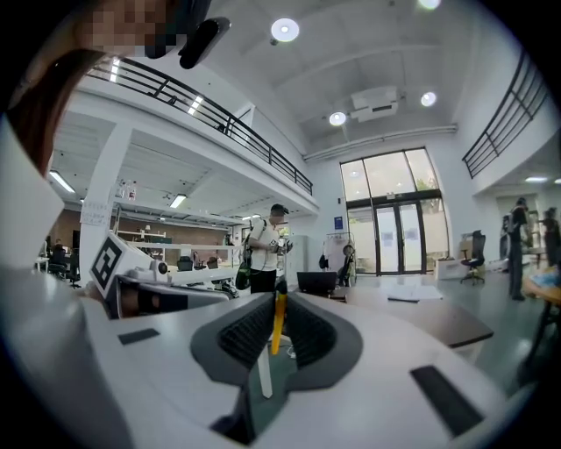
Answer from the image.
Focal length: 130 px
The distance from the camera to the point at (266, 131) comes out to 313 centimetres.
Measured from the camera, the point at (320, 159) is 471 centimetres away.
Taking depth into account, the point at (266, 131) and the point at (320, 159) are 249 centimetres apart.
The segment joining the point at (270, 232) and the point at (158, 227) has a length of 566 centimetres.
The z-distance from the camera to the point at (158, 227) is 430 centimetres.
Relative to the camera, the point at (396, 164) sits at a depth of 347 centimetres.
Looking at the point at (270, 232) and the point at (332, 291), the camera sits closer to the point at (332, 291).
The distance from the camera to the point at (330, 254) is 399 centimetres.
